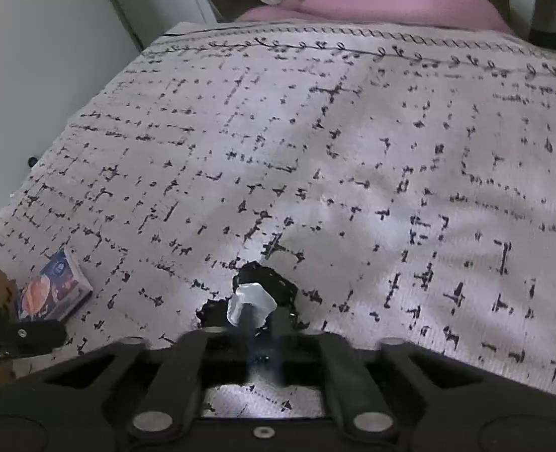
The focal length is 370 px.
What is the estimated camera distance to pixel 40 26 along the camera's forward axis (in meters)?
1.013

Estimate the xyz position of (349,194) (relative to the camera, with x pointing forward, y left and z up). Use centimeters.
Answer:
(24.5, -4.7, 2.1)

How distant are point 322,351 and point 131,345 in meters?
0.047

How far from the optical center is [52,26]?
1050 millimetres

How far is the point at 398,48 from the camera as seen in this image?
1.026ft

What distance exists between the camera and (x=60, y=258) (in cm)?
27.3

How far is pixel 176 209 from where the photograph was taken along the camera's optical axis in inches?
11.44

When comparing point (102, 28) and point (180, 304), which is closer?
point (180, 304)

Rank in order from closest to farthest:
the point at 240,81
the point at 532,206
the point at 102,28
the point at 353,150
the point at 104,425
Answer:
the point at 104,425
the point at 532,206
the point at 353,150
the point at 240,81
the point at 102,28

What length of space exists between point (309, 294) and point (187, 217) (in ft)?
0.396

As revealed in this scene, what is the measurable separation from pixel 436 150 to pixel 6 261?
0.411 meters

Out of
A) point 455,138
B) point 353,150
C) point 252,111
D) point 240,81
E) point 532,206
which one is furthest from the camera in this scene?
point 240,81

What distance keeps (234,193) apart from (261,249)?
0.198 feet

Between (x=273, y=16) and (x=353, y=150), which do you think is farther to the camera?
(x=273, y=16)

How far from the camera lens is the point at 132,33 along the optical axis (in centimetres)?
134.7

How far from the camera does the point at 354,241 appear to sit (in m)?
0.224

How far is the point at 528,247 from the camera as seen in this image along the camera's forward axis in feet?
0.584

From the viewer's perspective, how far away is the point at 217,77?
14.44 inches

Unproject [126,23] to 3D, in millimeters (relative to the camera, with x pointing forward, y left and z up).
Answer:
(1310, 622, 842)

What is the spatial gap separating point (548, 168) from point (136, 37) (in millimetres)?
1590

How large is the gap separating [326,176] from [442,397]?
0.699ft

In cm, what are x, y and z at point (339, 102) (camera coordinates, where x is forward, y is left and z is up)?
(29.6, -5.1, 10.2)

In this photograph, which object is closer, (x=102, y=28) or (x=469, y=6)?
(x=469, y=6)
